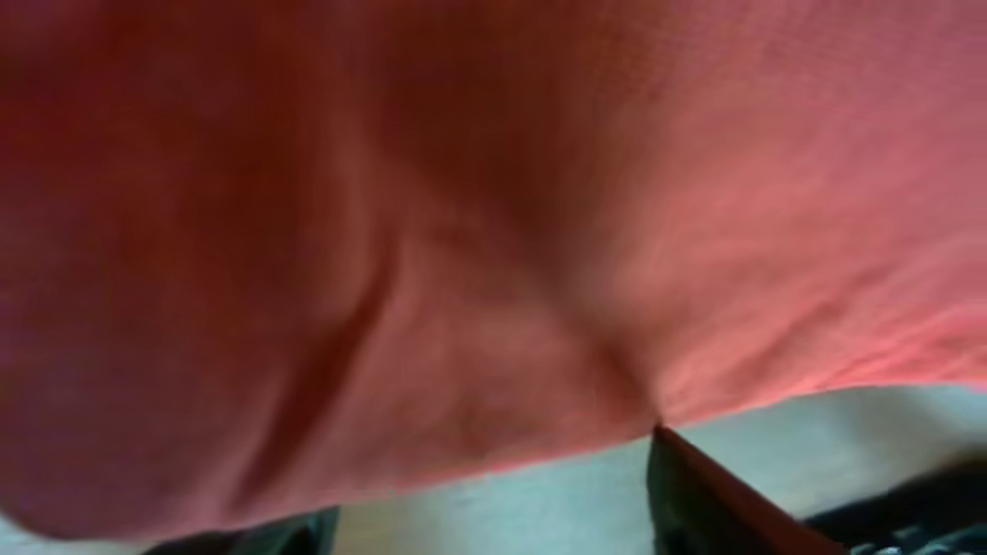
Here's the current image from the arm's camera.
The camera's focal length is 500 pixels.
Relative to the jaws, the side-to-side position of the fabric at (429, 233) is 0.9 cm to the left.
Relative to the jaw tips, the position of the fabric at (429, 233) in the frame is higher.
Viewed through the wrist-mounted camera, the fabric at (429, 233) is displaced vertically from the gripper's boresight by 4.6 cm up.
